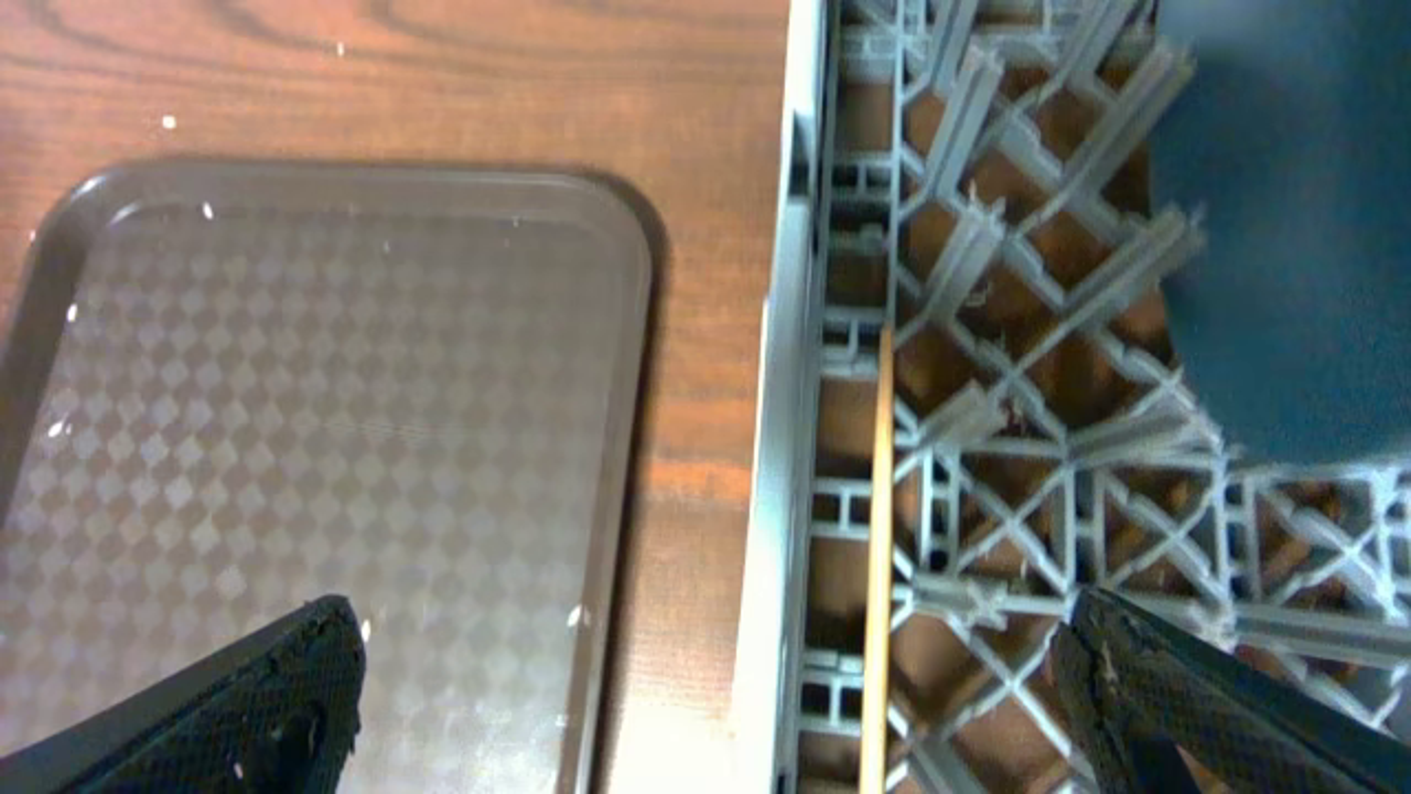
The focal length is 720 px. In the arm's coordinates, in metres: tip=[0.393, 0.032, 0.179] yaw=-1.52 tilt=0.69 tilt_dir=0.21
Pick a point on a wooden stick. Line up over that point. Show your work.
Wooden stick: at (878, 537)
Where the gripper would land: (743, 621)
Gap right in the picture ≈ 0.042 m
Gap up in the picture ≈ 0.026 m
Picture right, in the arm's axes = (cos(yaw), sin(yaw)) = (cos(-1.52), sin(-1.52)) = (0.051, -0.999)
Picture up, in the arm's axes = (-sin(yaw), cos(yaw)) = (0.999, 0.051)
Move = gap right × picture right + gap up × picture up = 0.042 × (0.051, -0.999) + 0.026 × (0.999, 0.051) = (0.028, -0.041) m
New position = tip + move = (0.393, 0.032) + (0.028, -0.041) = (0.421, -0.009) m
Distance to move = √(0.028² + (-0.041)²) = 0.050 m
Lined up to begin with (within 0.02 m)? 0.050 ≥ 0.02, so no
